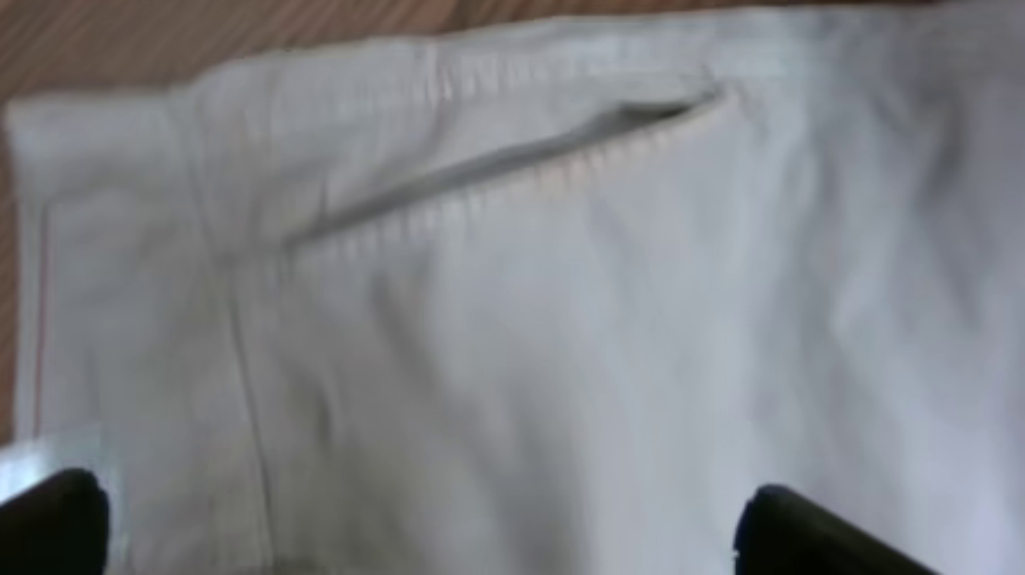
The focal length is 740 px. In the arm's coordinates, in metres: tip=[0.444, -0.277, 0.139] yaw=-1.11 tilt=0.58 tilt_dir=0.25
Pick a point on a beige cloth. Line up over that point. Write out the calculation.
Beige cloth: at (453, 383)
Going straight down, the gripper lands at: (366, 414)
Offset right in the image ≈ 0.024 m
Offset up in the image ≈ 0.009 m
Image right, in the arm's axes = (cos(yaw), sin(yaw)) = (cos(-1.11), sin(-1.11)) = (0.445, -0.896)
Image up, in the arm's axes = (-sin(yaw), cos(yaw)) = (0.896, 0.445)
Move = offset right × image right + offset up × image up = 0.024 × (0.445, -0.896) + 0.009 × (0.896, 0.445) = (0.019, -0.017) m
Goal = tip + move = (0.444, -0.277) + (0.019, -0.017) = (0.463, -0.294) m
Length of the move = √(0.019² + (-0.017)²) = 0.025 m
Already lined up (within 0.02 m)? 0.025 ≥ 0.02, so no
